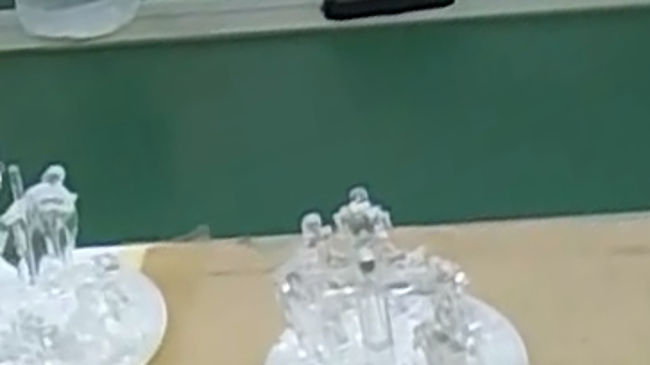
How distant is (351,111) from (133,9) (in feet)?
0.673

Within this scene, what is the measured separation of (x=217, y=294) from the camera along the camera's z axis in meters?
0.670

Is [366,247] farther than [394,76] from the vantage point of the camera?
No

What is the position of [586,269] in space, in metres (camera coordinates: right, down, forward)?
(0.148, 0.049, 0.654)

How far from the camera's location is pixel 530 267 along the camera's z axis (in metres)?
0.660

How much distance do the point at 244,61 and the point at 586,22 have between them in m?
0.283

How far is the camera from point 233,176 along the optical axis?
3.346 feet

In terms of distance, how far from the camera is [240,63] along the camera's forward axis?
975mm

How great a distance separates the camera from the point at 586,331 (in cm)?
61.2

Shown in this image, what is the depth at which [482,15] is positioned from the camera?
3.102 feet

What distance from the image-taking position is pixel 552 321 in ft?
2.037

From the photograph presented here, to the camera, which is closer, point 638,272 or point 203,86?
point 638,272

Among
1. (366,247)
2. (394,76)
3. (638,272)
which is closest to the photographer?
(366,247)

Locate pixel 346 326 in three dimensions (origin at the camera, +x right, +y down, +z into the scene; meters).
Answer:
(0.010, 0.067, 0.544)

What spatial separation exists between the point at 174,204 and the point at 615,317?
506mm

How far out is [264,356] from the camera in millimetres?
615

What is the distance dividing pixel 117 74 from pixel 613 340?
53.1cm

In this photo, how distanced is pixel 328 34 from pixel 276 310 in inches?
15.23

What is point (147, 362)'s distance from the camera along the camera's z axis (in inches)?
24.43

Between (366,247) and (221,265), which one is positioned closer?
(366,247)

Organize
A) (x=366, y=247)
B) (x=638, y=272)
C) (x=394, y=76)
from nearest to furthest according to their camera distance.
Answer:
(x=366, y=247) → (x=638, y=272) → (x=394, y=76)

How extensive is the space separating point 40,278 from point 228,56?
1.151 ft

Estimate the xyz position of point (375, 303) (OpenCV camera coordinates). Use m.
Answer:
(0.023, 0.054, 0.525)
